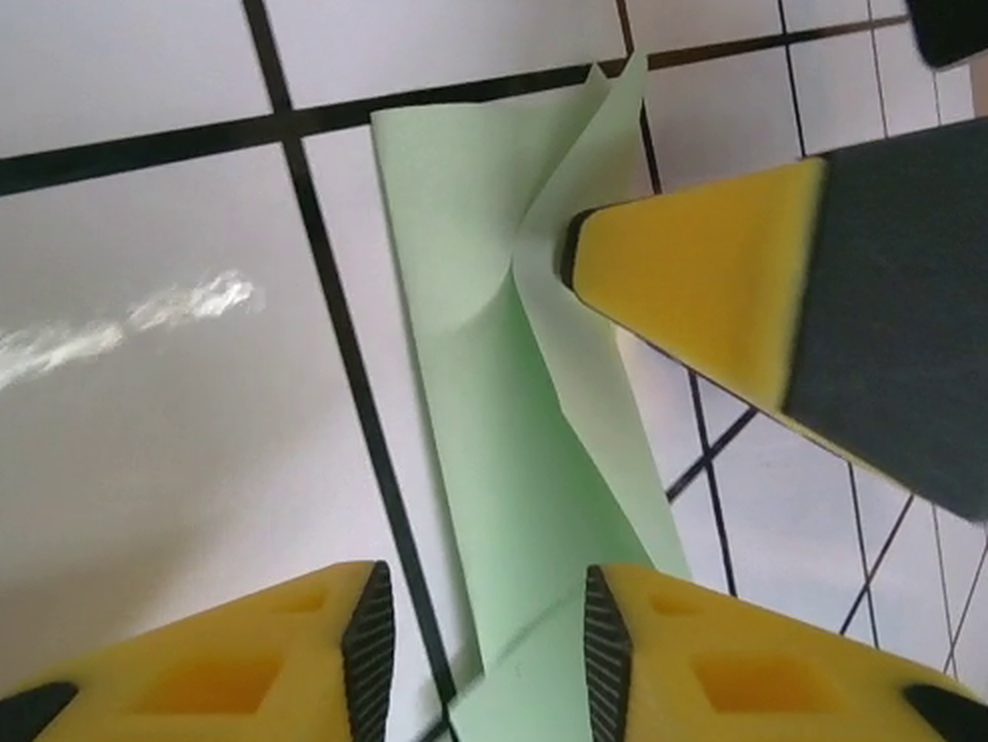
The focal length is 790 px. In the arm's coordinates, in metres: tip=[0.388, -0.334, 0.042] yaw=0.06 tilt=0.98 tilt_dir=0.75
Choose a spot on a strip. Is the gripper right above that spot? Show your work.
Strip: pixel (503, 407)
Going straight down, the gripper lands at: (321, 560)
Gap right in the image: about 0.039 m
Gap up in the image: about 0.022 m
Image right, in the arm's axes = (cos(yaw), sin(yaw)) = (cos(0.06), sin(0.06)) = (0.998, 0.060)
Image up, in the arm's axes = (-sin(yaw), cos(yaw)) = (-0.060, 0.998)
Move = gap right * image right + gap up * image up = 0.039 * (0.998, 0.060) + 0.022 * (-0.060, 0.998) = (0.038, 0.024) m
New position = tip + move = (0.388, -0.334) + (0.038, 0.024) = (0.426, -0.310) m
Length of the move = sqrt(0.038^2 + 0.024^2) = 0.045 m
Lined up (within 0.02 m)? 0.045 >= 0.02, so no
